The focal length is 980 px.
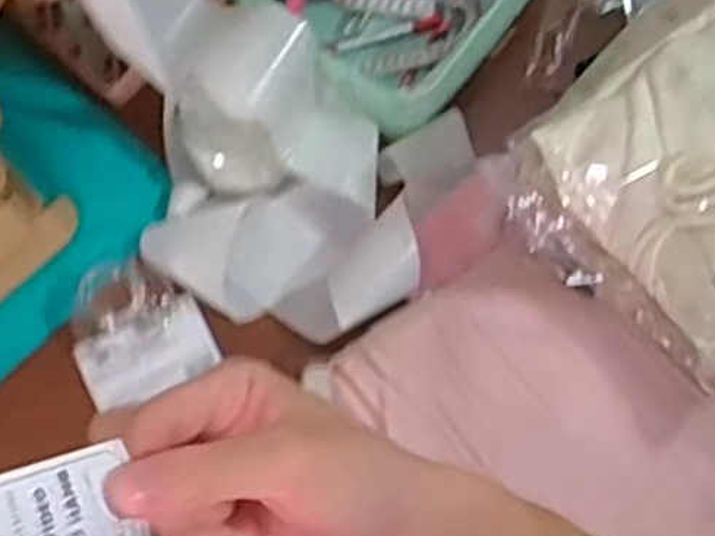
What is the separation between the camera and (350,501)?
34.6 centimetres

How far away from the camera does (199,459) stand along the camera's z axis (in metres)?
0.32

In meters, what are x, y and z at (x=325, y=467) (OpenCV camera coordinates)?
(-0.011, 0.070, 0.337)

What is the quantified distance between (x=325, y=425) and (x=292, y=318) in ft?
1.35

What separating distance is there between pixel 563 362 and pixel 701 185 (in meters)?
0.16

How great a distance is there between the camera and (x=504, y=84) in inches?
33.01

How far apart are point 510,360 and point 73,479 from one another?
1.410ft

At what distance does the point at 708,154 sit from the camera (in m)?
0.60

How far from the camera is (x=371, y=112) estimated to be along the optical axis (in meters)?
0.78

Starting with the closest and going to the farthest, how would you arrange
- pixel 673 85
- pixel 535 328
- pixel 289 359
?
pixel 673 85
pixel 535 328
pixel 289 359

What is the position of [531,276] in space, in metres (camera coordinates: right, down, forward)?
(0.125, 0.006, 0.700)

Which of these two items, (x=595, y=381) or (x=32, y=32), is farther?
(x=32, y=32)

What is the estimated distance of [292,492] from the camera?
0.34 m

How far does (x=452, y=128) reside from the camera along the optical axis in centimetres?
80.0

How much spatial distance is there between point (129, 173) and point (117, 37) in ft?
0.49

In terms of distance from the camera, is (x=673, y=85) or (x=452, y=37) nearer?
(x=673, y=85)

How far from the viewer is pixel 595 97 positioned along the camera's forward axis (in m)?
0.63

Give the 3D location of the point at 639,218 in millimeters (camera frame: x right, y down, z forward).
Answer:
(180, -31, 623)

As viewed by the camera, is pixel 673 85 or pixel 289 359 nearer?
pixel 673 85

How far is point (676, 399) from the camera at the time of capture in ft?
2.14

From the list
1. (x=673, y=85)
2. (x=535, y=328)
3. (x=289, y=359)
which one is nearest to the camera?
(x=673, y=85)

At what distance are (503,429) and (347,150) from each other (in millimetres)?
256

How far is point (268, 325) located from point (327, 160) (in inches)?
5.47
